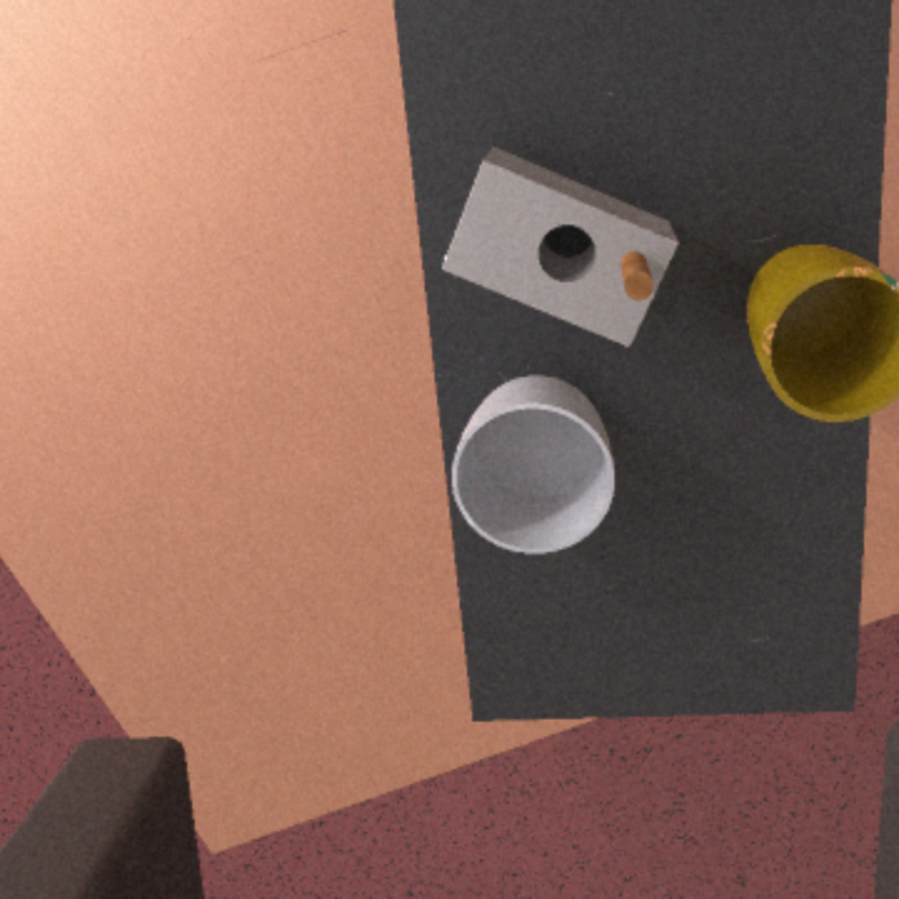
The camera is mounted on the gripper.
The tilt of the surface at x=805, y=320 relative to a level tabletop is 0°.
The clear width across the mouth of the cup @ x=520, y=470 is 67 mm.
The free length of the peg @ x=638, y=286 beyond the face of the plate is 40 mm.
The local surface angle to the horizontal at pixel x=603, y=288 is 0°.
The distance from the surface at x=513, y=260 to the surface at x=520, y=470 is 122 mm.
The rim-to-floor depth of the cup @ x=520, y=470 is 48 mm.
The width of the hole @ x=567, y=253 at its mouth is 23 mm.
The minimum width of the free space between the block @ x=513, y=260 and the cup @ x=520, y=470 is 36 mm.
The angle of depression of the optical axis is 67°.
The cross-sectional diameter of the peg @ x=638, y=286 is 11 mm.
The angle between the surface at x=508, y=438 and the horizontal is 0°.
